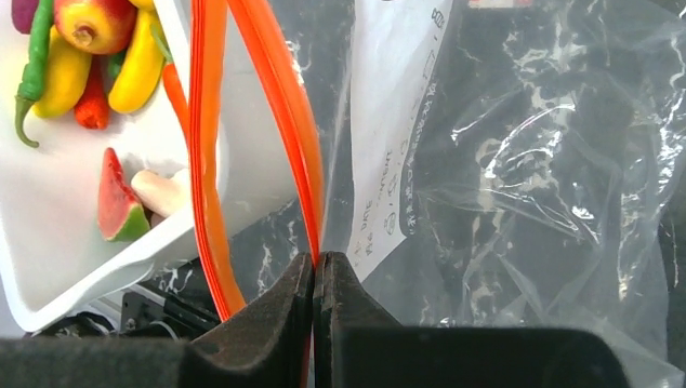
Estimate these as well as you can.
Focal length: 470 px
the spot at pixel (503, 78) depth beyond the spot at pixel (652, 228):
45 mm
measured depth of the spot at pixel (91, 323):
463 mm
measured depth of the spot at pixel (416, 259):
357 mm
